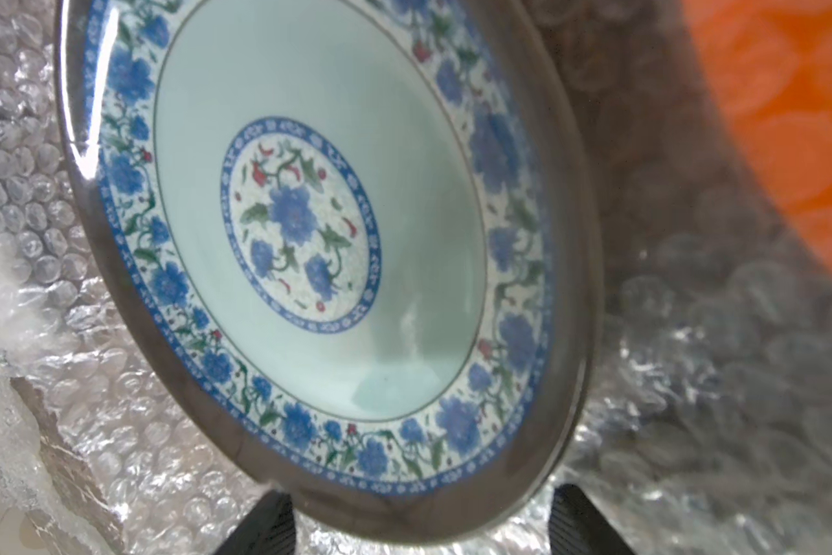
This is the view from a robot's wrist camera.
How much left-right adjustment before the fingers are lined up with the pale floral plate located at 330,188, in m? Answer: 0.022m to the left, more or less.
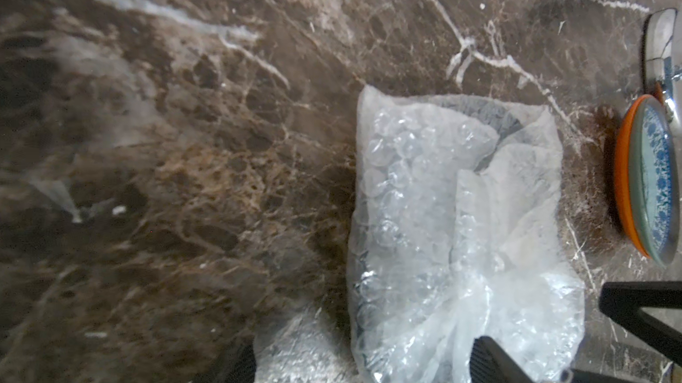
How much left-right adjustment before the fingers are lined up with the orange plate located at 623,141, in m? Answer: 0.232m to the right, more or less.
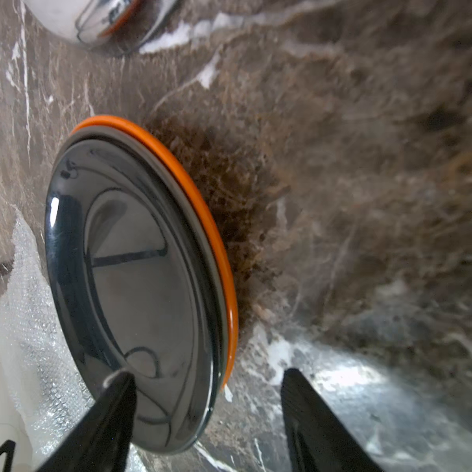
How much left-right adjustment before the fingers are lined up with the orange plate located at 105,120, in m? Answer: 0.046m to the left, more or less.
